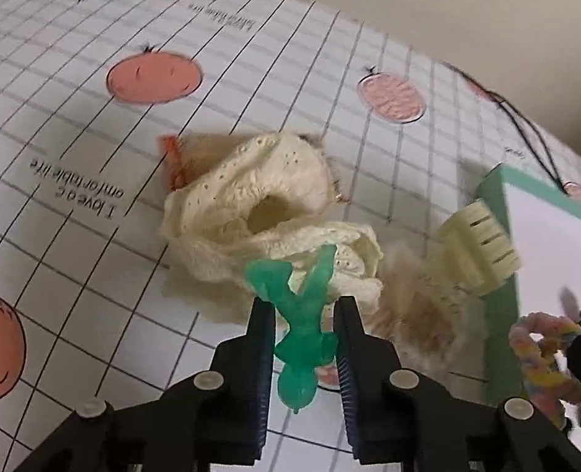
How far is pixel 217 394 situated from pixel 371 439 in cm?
3.4

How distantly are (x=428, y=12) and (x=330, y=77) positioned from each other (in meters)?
0.22

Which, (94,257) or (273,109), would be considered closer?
(94,257)

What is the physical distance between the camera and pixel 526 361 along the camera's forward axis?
0.14 meters

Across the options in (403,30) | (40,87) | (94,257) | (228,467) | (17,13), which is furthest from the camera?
(403,30)

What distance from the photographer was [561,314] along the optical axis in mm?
244

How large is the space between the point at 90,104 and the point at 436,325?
0.807ft

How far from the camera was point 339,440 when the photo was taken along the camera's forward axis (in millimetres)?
168

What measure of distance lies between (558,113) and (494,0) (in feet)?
0.64

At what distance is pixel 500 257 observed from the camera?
19.3 centimetres

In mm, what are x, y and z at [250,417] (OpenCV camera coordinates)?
(-9, 38, 74)

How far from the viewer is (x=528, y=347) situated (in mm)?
145

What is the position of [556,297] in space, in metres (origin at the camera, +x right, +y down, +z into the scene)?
(0.213, 0.053, 0.250)

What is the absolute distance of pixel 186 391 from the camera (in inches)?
3.03

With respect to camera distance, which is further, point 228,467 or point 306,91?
point 306,91

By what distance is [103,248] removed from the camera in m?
0.18

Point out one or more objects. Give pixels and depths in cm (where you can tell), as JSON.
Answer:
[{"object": "tray", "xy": [565, 250], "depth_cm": 27.9}, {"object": "cream lace scrunchie", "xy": [265, 212]}, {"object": "fuzzy ring", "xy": [542, 361]}]

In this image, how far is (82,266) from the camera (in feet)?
0.57
